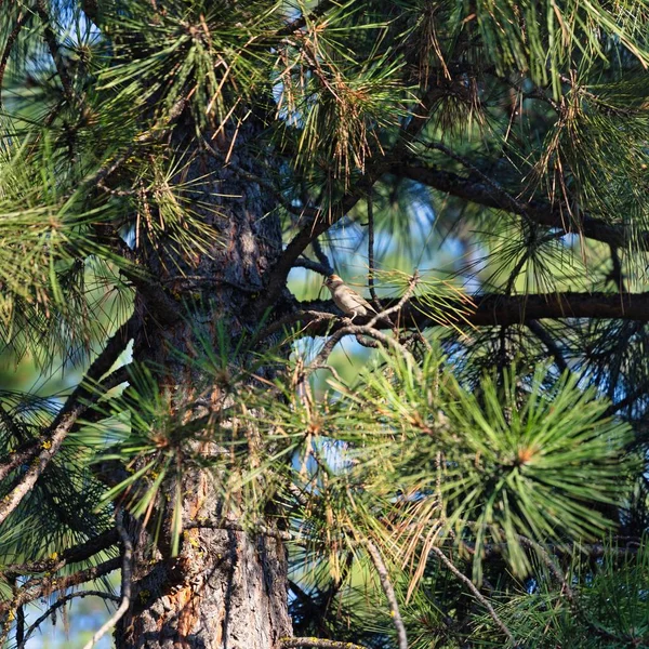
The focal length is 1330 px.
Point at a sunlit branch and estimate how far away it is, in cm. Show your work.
Location: (58, 606)
Endpoints: (16, 638), (111, 593)
Apparent size = √((111 − 16)² + (638 − 593)²) = 105 px
True size ≈ 25.1 cm
Distance from the camera = focal length × true size ÷ apparent size = 1330 × 25.1 ÷ 105 = 317.9 cm
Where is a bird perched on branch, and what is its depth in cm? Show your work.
Location: (347, 297)
Endpoints: (326, 279), (368, 314)
Apparent size = √((368 − 326)² + (314 − 279)²) = 55 px
True size ≈ 14.4 cm
Distance from the camera = focal length × true size ÷ apparent size = 1330 × 14.4 ÷ 55 = 348.2 cm
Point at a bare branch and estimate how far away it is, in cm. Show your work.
Location: (371, 249)
Endpoints: (370, 191), (375, 307)
Apparent size = √((375 − 370)² + (307 − 191)²) = 116 px
True size ≈ 26.5 cm
Distance from the camera = focal length × true size ÷ apparent size = 1330 × 26.5 ÷ 116 = 303.8 cm
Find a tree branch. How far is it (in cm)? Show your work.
Location: (475, 593)
Endpoints: (434, 545), (515, 646)
Apparent size = √((515 − 434)² + (646 − 545)²) = 129 px
True size ≈ 27.9 cm
Distance from the camera = focal length × true size ÷ apparent size = 1330 × 27.9 ÷ 129 = 287.7 cm
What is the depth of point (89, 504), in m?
3.769
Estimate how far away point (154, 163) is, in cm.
309.7
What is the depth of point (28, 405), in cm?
379.1
